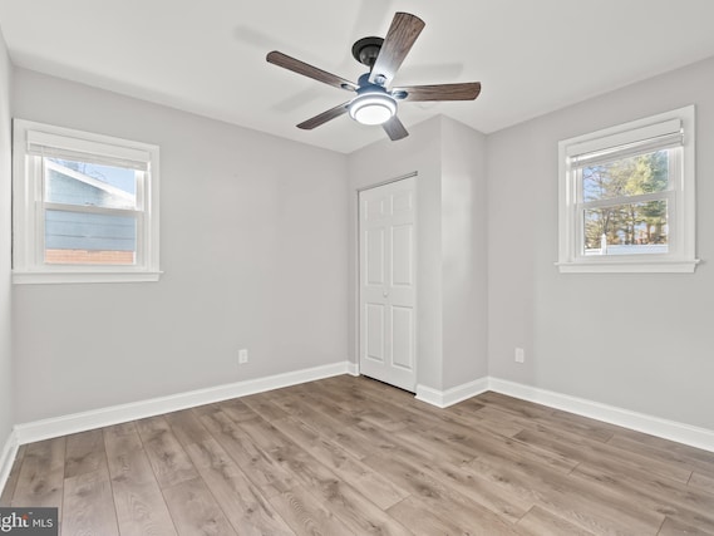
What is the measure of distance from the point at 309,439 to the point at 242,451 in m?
0.45

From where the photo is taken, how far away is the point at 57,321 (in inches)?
110

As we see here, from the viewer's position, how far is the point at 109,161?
302 cm

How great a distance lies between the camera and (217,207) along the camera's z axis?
3522 mm

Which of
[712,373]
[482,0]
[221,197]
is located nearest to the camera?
[482,0]

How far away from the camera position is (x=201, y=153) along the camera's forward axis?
3.44m

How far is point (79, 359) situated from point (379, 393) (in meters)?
2.49

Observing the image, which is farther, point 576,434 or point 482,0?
point 576,434

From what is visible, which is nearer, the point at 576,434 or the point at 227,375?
the point at 576,434

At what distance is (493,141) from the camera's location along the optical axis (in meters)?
3.69

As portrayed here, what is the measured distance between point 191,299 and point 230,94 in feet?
5.83

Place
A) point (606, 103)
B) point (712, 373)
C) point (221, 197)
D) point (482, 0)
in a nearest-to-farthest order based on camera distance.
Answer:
point (482, 0) → point (712, 373) → point (606, 103) → point (221, 197)

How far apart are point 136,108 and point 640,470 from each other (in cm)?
444

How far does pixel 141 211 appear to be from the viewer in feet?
10.4

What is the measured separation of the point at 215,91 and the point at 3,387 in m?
2.44

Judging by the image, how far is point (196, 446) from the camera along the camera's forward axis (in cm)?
259

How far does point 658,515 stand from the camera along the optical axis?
176 cm

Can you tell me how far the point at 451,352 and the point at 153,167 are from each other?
3.05 metres

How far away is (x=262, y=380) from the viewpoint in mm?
3761

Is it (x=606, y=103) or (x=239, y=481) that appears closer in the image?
(x=239, y=481)

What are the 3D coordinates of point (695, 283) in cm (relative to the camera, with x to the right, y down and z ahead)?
(233, 10, 245)

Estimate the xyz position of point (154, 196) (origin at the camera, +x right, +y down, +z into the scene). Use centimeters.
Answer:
(-169, -60, 318)

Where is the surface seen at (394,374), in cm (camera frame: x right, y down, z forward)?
(40, 111, 386)
